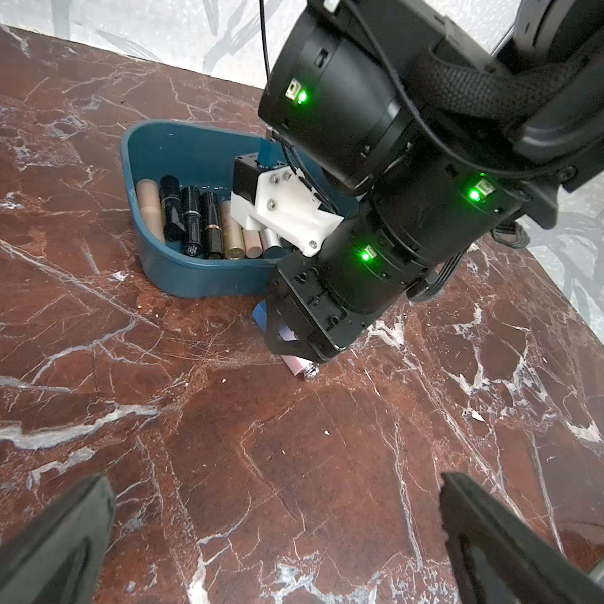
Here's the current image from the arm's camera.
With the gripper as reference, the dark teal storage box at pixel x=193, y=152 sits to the left.
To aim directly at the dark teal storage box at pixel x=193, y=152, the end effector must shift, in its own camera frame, up.
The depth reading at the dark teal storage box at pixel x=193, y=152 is 13.8 in.
